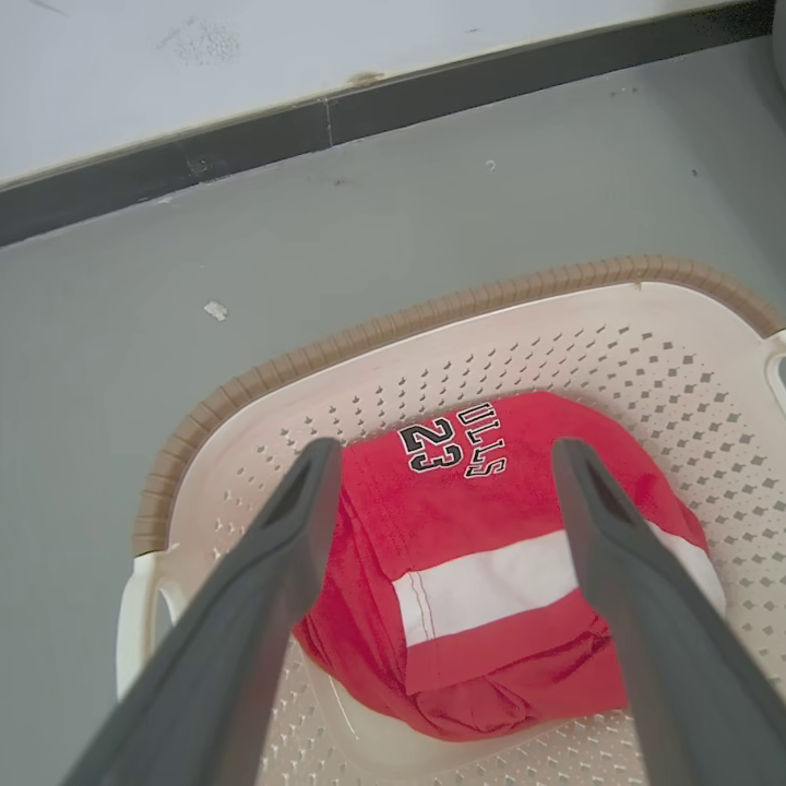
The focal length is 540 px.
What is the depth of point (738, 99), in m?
0.515
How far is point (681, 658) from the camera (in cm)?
6.4
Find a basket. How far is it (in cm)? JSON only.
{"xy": [743, 438], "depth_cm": 27.5}
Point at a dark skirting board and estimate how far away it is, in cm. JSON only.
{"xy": [252, 142], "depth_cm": 40.2}
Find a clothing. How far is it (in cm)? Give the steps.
Location: (461, 512)
Endpoints: (457, 409), (536, 724)
Apparent size = sqrt((536 - 457)**2 + (724 - 409)**2) = 325 px
Physical size ~ 17.2 cm
Distance from the camera = focal length * physical size / apparent size = 540 * 17.2 / 325 = 28.6 cm
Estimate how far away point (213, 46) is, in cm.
32.4
